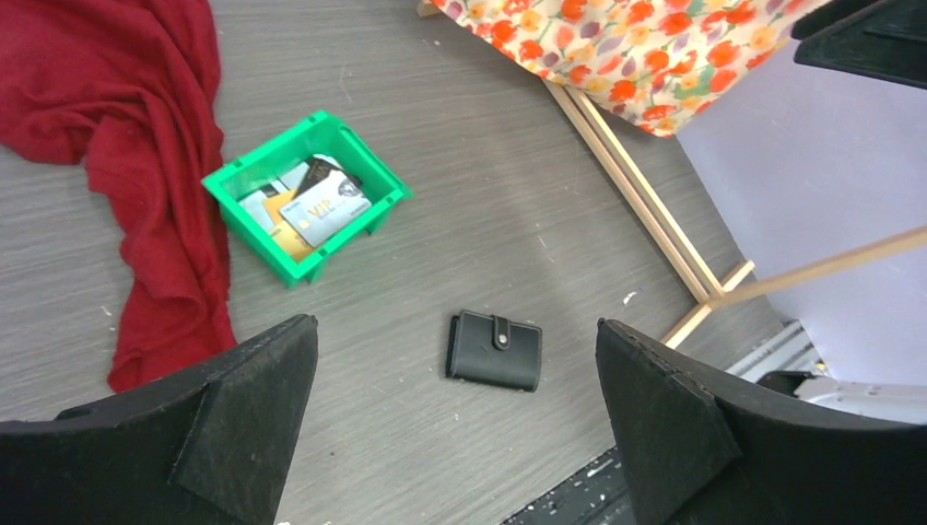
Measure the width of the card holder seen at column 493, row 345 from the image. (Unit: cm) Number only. 7.4
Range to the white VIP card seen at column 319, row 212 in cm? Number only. 49.8
